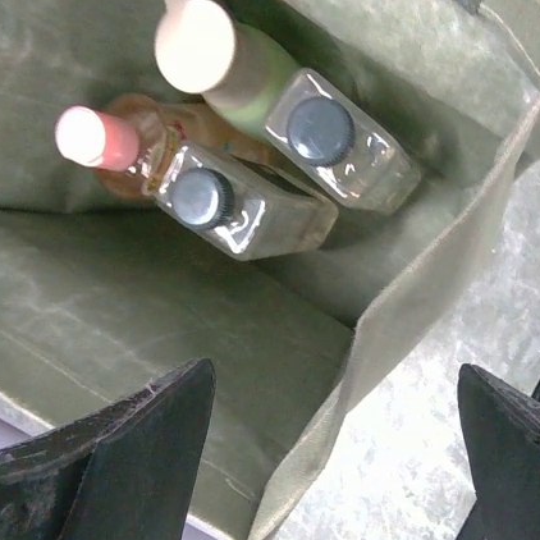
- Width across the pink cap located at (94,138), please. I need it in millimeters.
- About 29 mm.
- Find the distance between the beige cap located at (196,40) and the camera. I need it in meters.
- About 0.264 m.
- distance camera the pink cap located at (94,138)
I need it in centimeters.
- About 26.6 cm.
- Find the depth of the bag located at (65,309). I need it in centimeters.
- About 24.6 cm.
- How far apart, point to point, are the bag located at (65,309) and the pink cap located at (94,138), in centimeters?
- About 9.3 cm.
